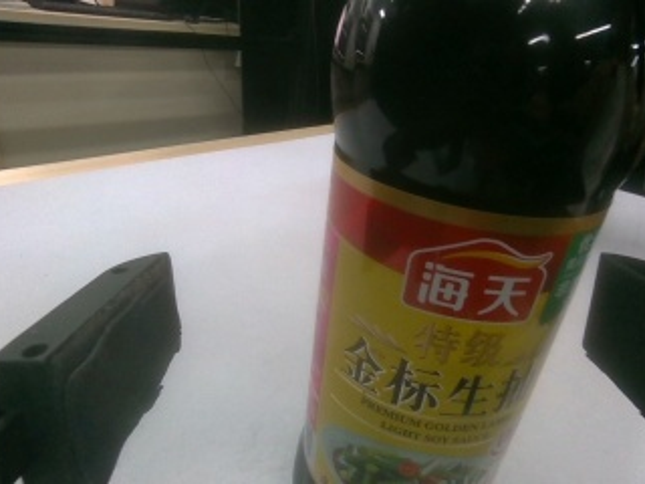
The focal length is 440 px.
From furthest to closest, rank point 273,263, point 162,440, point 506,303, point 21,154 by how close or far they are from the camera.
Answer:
point 21,154 > point 273,263 > point 162,440 > point 506,303

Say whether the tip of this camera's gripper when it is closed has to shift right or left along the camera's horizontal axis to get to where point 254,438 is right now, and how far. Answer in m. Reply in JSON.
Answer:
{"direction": "left", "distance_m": 0.042}

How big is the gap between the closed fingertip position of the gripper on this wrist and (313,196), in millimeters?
325

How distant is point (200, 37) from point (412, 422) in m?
1.380

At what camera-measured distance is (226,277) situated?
0.292 meters

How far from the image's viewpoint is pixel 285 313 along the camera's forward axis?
26.1 cm

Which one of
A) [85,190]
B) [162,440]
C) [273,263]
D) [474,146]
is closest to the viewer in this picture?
[474,146]

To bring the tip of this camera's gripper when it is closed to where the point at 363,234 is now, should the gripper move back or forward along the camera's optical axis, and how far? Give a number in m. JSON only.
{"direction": "back", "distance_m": 0.032}

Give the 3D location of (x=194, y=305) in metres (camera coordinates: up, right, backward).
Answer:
(-0.037, -0.075, -0.261)

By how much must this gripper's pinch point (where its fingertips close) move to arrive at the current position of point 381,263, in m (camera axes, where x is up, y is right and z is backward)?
(0.004, -0.003, 0.033)

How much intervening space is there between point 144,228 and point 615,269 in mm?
323

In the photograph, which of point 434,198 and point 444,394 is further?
point 444,394

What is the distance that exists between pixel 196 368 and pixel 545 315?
0.177m

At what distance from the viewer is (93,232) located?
1.080 ft

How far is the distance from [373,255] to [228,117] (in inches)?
75.45

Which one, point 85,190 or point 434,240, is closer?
point 434,240

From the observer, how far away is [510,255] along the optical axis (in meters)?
0.082

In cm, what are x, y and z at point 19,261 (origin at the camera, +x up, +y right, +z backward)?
(-1.2, -19.5, -28.6)

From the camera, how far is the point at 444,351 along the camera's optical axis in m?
0.087

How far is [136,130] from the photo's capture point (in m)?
1.594

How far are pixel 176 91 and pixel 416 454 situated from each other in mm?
1750

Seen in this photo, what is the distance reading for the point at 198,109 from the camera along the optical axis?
1.751 metres

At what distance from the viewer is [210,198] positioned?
40.5 cm

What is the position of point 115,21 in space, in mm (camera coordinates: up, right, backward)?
(594, -555, -1188)

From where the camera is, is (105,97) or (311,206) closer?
(311,206)

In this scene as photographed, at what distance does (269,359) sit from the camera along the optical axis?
226 millimetres

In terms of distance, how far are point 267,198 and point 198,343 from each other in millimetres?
209
